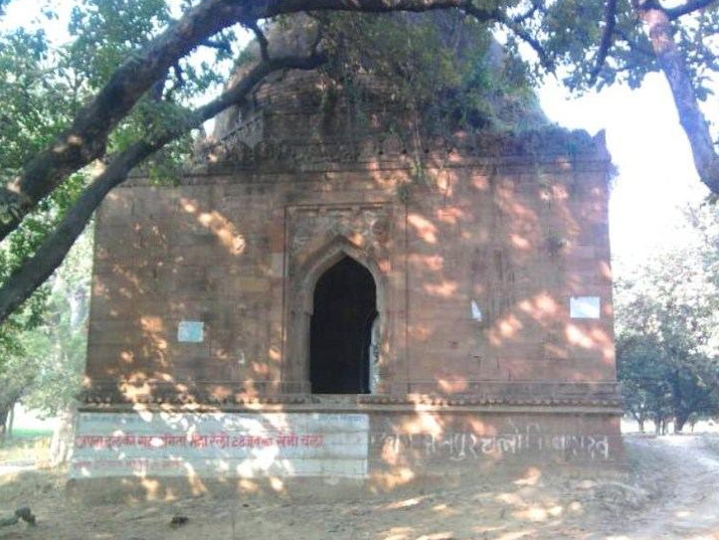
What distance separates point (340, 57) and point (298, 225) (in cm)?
254

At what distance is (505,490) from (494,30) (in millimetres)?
6664

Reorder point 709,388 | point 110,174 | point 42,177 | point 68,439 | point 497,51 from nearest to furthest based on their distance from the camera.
point 42,177
point 110,174
point 497,51
point 68,439
point 709,388

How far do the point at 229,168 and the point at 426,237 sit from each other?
3202 millimetres

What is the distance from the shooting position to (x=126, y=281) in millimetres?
11843

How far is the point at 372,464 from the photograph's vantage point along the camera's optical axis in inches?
422

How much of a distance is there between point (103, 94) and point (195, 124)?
2.41 meters

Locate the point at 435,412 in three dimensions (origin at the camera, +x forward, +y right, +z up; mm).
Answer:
(10797, 1057, -1974)

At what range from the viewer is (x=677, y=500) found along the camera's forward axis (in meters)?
10.1

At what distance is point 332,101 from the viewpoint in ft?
40.3

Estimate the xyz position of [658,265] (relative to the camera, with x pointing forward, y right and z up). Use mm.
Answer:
(28238, 10771, 145)

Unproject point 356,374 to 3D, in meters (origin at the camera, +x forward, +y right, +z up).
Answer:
(17.63, -0.07, -2.36)

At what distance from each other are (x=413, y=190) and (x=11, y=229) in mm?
5831

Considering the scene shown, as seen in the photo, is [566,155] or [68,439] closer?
[566,155]

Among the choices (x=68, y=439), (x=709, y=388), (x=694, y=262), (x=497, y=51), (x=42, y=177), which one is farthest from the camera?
(x=709, y=388)

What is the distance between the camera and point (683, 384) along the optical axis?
107 feet

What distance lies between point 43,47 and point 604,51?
6635 millimetres

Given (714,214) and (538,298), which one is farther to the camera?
(714,214)

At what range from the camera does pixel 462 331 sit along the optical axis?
11048 millimetres

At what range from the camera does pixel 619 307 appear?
29536 millimetres

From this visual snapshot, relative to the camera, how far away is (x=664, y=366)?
3097 centimetres

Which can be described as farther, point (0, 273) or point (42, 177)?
point (0, 273)

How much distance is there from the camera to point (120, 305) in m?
11.8
